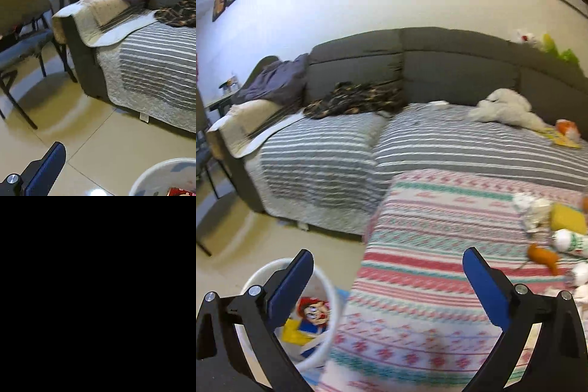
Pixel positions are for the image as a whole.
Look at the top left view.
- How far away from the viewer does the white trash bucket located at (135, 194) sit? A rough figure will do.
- about 26 centimetres
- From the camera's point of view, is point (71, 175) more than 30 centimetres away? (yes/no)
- yes
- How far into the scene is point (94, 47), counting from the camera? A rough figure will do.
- about 68 centimetres
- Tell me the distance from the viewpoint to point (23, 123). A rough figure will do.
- about 100 centimetres
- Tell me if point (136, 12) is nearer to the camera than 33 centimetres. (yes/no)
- no
